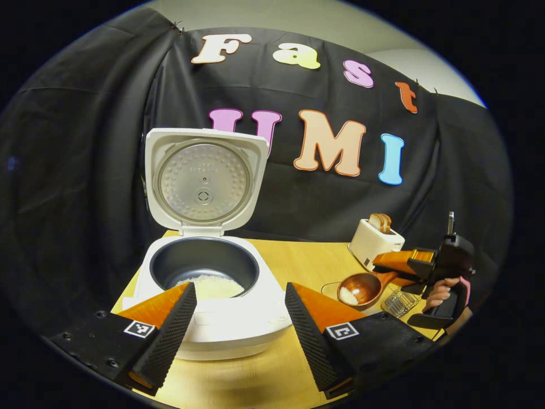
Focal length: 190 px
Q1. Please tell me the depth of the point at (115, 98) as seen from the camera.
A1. 34.9cm

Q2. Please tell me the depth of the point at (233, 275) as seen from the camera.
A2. 39.2cm

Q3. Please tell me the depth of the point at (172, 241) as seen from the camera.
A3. 32.6cm

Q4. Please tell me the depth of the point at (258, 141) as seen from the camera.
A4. 31.2cm

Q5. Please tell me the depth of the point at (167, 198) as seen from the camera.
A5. 31.3cm

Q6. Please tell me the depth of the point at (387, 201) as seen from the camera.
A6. 80.5cm

